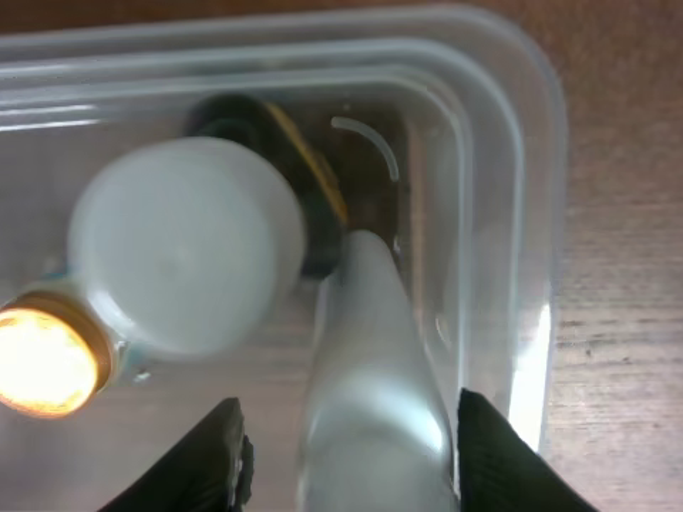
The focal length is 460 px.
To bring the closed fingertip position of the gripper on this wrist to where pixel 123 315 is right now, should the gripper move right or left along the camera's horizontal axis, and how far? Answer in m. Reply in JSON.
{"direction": "left", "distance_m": 0.027}

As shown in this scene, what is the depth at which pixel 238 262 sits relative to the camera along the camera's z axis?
6.2cm

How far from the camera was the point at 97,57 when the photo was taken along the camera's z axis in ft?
0.536

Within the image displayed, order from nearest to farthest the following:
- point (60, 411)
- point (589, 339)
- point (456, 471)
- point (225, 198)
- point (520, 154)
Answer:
point (225, 198) → point (456, 471) → point (60, 411) → point (520, 154) → point (589, 339)

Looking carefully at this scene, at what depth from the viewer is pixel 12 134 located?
17.3 centimetres

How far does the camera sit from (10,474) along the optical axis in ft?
0.734

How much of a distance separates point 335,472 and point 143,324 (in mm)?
39

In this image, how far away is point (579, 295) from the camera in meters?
0.183

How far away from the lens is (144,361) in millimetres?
201

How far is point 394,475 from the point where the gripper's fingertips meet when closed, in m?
0.024

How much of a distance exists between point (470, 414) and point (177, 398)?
0.523 feet

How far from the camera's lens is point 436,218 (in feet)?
0.573

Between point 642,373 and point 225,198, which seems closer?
point 225,198

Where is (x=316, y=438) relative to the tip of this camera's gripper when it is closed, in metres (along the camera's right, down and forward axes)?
(-0.002, -0.002, -0.014)

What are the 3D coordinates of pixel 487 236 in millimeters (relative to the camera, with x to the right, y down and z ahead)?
(55, -7, 176)

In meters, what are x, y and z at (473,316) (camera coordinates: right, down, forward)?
(0.053, 0.024, 0.186)

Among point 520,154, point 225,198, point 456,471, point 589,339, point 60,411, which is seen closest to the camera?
point 225,198

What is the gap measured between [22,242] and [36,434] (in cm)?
9.7

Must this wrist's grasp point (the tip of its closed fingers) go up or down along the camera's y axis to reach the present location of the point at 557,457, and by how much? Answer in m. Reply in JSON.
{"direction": "down", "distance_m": 0.055}

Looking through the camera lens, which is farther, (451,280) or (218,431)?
(451,280)

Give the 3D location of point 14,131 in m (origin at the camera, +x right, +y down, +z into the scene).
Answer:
(-0.125, -0.048, 0.173)

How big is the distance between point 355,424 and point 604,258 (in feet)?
0.467

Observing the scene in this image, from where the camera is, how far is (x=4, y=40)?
0.163m

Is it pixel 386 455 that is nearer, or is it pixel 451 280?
pixel 386 455

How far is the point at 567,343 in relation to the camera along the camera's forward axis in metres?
0.190

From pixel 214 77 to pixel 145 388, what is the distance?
0.137 metres

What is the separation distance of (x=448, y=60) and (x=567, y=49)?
0.040 metres
